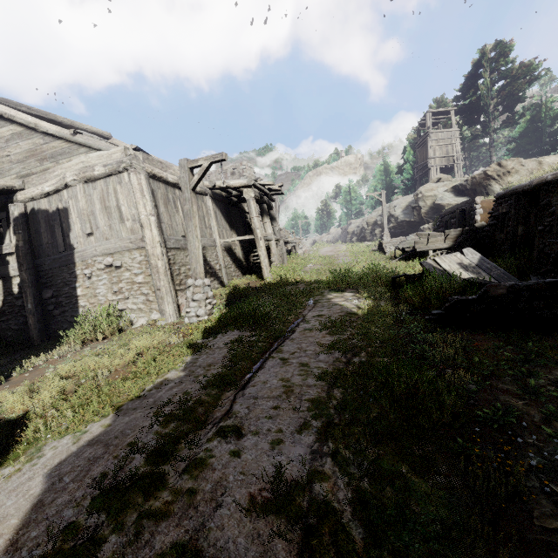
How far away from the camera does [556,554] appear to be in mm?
1826

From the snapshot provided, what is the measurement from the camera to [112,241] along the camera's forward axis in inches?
354

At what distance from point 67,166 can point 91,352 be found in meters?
6.68

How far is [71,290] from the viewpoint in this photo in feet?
31.0

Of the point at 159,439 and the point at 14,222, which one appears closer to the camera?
the point at 159,439

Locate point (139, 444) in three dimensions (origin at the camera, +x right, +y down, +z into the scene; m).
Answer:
(-1.59, 1.89, 3.19)

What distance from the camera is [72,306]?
373 inches

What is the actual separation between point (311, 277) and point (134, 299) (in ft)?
22.7

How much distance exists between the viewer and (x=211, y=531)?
2.11 metres

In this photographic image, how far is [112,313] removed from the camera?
859 cm

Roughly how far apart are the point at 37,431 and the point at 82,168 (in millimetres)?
8350

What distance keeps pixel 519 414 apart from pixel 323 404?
211cm

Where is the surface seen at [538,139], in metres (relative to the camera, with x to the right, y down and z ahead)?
(31.96, -17.13, 34.38)

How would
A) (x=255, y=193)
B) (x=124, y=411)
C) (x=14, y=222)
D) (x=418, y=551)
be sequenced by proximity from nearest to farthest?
(x=418, y=551) < (x=124, y=411) < (x=14, y=222) < (x=255, y=193)

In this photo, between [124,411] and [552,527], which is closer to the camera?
[552,527]

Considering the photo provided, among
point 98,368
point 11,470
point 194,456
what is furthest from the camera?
point 98,368

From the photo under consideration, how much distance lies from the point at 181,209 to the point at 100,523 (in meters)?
10.1

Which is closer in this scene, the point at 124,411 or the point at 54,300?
the point at 124,411

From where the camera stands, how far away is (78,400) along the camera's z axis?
4438 mm

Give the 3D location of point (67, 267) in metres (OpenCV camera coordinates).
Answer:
(-7.15, -0.40, 9.43)

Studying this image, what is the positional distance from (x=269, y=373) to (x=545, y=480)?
3183 millimetres

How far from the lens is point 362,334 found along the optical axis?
5438mm

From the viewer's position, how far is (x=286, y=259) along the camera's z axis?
17.8 meters
